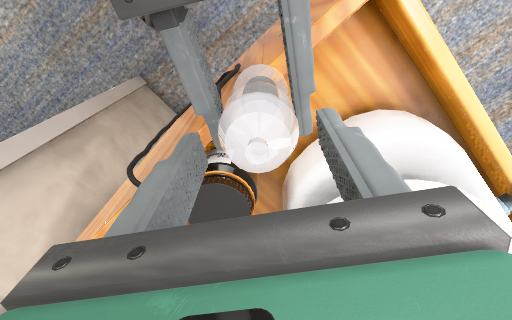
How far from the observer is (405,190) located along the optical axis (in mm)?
90

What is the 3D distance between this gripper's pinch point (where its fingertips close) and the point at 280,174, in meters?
0.260

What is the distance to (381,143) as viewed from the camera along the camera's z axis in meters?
0.318

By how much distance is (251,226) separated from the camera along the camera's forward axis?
73 millimetres

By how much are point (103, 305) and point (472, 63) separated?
4.245ft

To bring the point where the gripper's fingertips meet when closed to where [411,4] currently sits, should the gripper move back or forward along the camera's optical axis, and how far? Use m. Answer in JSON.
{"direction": "forward", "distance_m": 0.097}

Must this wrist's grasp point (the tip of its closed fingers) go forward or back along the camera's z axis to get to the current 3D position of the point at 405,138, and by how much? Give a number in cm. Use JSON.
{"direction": "forward", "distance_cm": 13.0}

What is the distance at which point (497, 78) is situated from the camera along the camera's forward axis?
103.8cm

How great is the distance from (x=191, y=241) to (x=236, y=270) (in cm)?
1.7

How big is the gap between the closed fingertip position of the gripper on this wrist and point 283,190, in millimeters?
231

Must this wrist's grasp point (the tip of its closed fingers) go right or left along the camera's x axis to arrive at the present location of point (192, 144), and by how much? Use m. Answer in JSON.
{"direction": "left", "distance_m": 0.039}

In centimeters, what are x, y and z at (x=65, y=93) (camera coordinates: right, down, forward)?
(-72.7, -25.4, 111.0)

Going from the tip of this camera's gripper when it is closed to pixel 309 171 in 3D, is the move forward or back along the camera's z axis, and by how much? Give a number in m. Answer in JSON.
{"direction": "forward", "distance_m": 0.164}

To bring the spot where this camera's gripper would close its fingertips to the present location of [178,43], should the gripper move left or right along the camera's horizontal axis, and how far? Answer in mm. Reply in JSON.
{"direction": "left", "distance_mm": 47}

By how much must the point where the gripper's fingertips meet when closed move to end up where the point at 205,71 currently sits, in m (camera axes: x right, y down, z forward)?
(-0.035, -0.043, 0.002)

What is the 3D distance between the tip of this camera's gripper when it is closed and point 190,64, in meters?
0.061

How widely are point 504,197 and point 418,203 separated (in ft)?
1.458

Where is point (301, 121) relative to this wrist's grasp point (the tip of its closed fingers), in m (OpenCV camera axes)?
(0.031, -0.014, 0.026)

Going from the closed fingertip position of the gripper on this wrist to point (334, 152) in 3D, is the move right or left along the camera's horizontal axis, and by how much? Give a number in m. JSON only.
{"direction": "right", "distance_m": 0.033}

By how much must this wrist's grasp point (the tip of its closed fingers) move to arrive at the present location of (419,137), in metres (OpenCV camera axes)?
(0.175, -0.011, 0.130)
